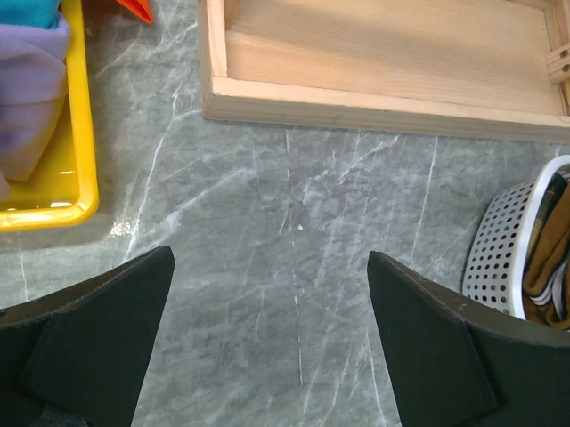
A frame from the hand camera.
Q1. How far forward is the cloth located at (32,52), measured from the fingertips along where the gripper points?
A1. 117 mm.

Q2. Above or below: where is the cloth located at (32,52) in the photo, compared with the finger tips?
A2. Above.

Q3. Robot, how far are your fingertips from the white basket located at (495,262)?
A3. 309 mm.

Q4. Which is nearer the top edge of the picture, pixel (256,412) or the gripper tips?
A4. The gripper tips.

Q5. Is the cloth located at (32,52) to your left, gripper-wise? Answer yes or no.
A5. Yes.

